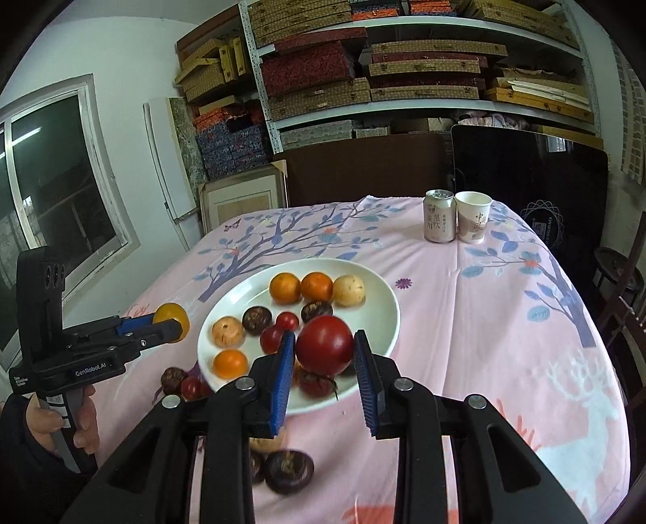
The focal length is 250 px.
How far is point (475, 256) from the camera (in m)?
0.368
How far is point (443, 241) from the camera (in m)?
0.430
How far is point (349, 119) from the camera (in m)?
1.098
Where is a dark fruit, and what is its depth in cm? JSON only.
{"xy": [288, 470], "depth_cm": 15.9}
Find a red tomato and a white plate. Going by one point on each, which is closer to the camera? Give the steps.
Red tomato: at (324, 348), depth ≈ 11.0 cm
White plate: at (378, 315), depth ≈ 29.9 cm
Comparison: 11.0 < 29.9
Answer: red tomato
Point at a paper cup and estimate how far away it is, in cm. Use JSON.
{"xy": [474, 206], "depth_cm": 35.9}
